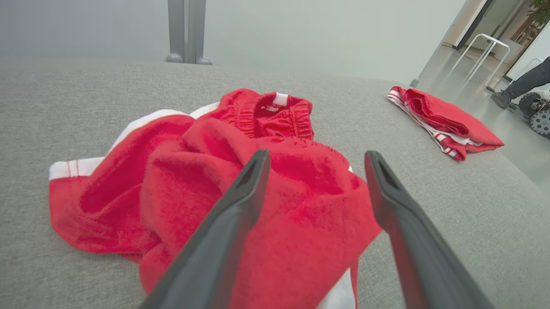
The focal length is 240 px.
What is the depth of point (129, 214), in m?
0.151
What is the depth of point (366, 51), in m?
0.869
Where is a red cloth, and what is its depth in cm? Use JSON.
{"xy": [457, 131], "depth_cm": 37.3}
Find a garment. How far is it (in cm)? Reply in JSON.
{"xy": [133, 197], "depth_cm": 15.6}
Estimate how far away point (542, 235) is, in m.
0.315
